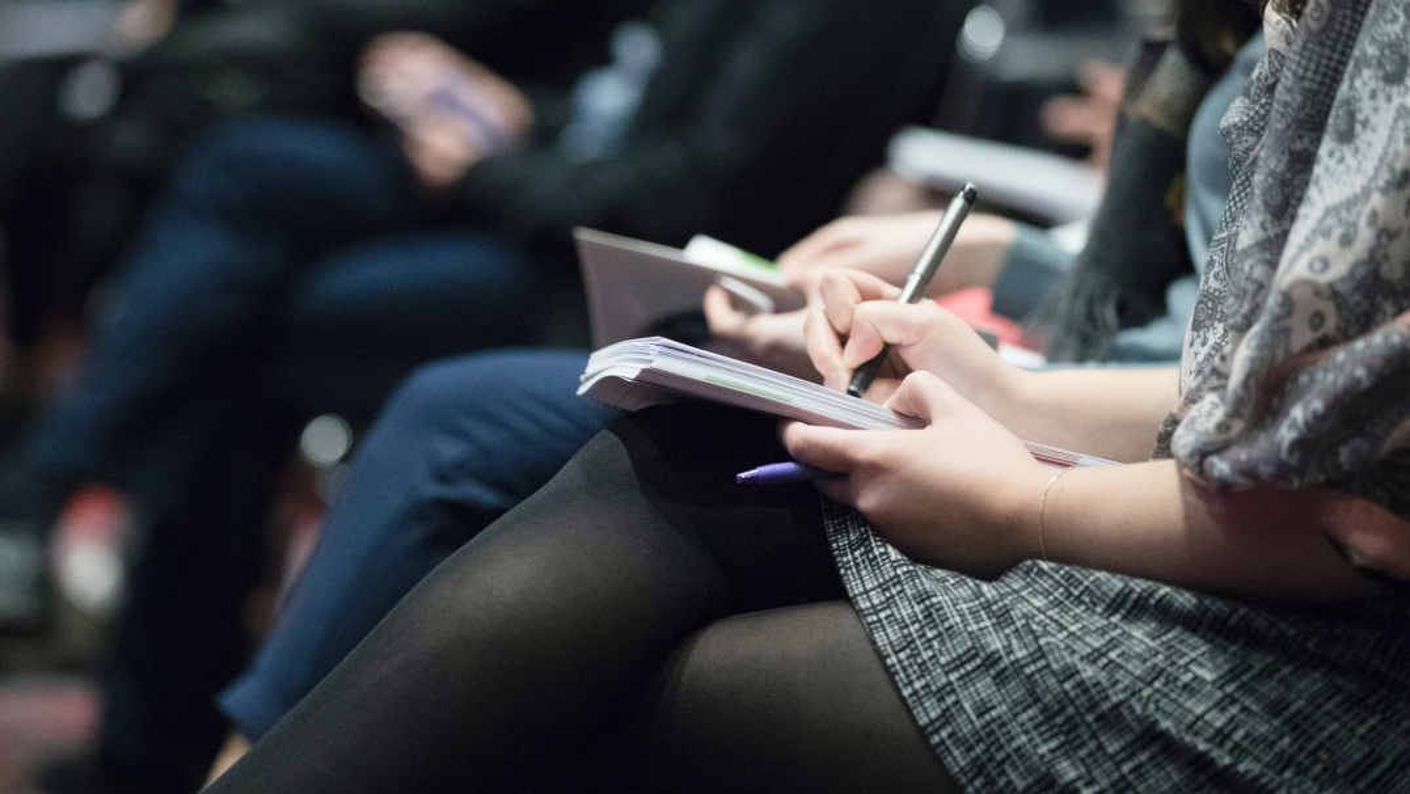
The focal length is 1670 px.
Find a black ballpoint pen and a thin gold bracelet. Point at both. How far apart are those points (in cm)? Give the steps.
Black ballpoint pen: at (921, 278), depth ≈ 97.1 cm
Thin gold bracelet: at (1041, 514), depth ≈ 80.9 cm
Difference in the image plane ≈ 13.1 cm
Depth difference = 97.1 - 80.9 = 16.2 cm
Total distance = √(difference in the image plane² + depth difference²) = √(13.1² + 16.2²) = 20.8 cm
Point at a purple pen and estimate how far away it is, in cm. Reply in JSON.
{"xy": [782, 474], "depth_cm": 85.8}
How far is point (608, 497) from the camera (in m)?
0.860
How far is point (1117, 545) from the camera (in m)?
0.806
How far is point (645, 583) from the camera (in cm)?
82.7
